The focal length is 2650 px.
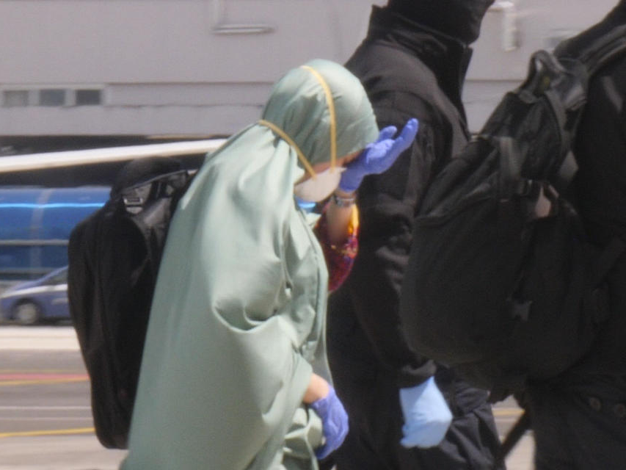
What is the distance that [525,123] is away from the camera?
454 centimetres

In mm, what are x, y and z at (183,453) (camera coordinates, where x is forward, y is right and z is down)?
(4894, -239, 404)

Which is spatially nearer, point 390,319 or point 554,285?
point 554,285

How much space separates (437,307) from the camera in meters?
4.59

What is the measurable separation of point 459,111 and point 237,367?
2.17 meters

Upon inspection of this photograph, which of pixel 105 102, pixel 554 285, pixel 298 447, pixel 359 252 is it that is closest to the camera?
pixel 554 285

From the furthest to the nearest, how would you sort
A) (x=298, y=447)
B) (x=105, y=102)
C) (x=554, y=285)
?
(x=105, y=102), (x=298, y=447), (x=554, y=285)

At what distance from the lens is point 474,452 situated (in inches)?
250

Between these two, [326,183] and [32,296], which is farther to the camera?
[32,296]

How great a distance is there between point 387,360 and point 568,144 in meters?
1.86

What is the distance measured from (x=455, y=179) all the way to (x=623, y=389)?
0.51 meters

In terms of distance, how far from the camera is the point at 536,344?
4.55 m

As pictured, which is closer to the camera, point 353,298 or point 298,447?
point 298,447

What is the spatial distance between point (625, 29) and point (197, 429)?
108 cm

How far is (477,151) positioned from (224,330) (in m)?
0.55

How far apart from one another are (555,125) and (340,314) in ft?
7.54

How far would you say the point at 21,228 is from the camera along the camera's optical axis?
42649 mm

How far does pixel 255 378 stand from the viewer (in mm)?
4828

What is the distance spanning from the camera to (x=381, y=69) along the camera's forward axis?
6633 millimetres

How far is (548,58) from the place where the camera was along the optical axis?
15.0ft

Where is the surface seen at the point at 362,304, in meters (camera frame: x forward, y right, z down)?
(6.27, 0.12, 0.16)

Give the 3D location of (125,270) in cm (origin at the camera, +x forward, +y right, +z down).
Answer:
(527, -37, 7)

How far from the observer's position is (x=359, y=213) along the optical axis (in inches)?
253
